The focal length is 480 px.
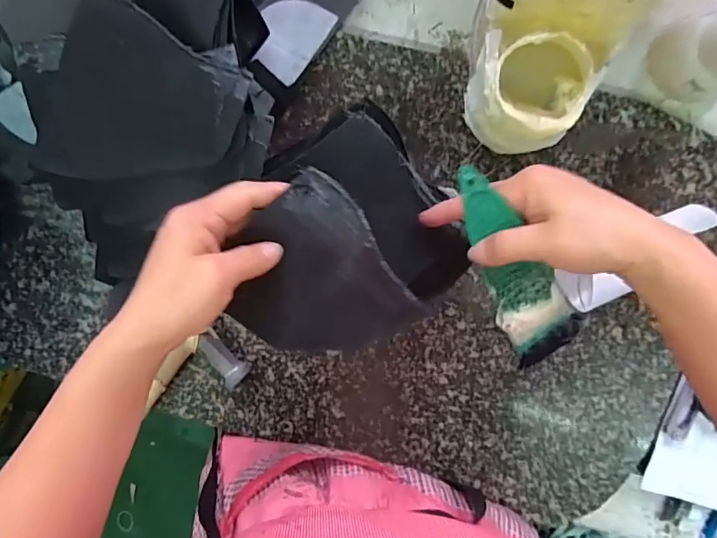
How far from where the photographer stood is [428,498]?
15.08 inches

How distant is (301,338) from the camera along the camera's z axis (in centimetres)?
33.2

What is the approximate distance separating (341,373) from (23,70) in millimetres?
353

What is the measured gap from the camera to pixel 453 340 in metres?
0.45

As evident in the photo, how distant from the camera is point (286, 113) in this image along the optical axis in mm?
421

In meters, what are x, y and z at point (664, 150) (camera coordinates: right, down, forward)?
(0.247, -0.097, 0.420)

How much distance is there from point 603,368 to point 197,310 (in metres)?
0.37

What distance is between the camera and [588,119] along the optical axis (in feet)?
1.37

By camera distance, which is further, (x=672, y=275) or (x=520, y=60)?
(x=520, y=60)

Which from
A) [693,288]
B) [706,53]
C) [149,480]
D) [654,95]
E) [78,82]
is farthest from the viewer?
[149,480]

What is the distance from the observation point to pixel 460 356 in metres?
0.45

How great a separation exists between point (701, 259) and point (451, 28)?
10.83 inches

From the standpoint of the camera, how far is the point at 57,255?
1.454 ft

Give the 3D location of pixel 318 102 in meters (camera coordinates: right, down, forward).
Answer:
(-0.036, -0.145, 0.419)

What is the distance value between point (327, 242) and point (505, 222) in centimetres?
11.0

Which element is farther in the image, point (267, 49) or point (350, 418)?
point (350, 418)

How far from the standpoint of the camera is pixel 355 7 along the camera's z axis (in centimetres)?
42.4

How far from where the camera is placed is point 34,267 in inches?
17.55

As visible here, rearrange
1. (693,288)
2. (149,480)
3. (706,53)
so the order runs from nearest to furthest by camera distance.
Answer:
(693,288), (706,53), (149,480)

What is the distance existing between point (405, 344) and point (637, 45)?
1.051 feet

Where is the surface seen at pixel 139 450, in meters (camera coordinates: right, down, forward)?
(-0.621, 0.514, 1.310)

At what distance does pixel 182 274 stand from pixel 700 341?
0.28 m
